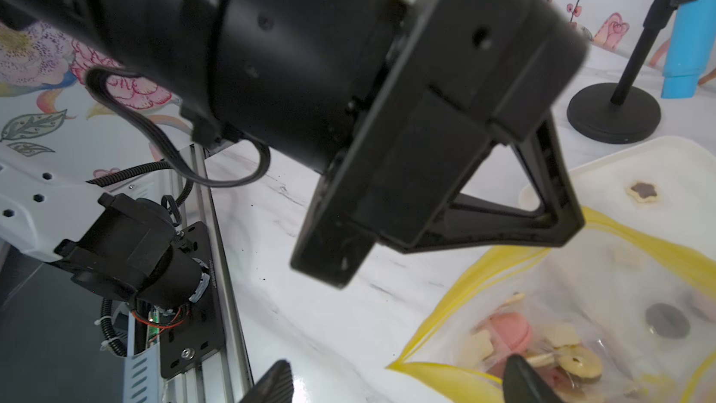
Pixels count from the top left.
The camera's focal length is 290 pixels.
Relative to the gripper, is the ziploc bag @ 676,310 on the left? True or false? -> False.
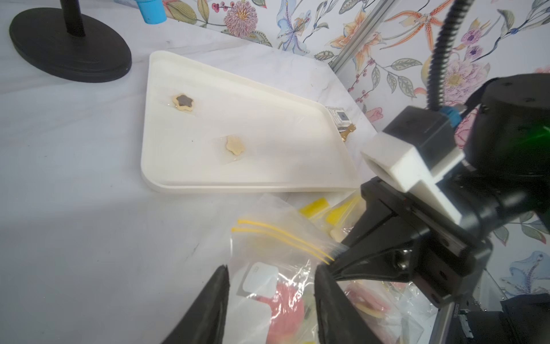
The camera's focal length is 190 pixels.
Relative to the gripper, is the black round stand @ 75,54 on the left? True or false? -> True.
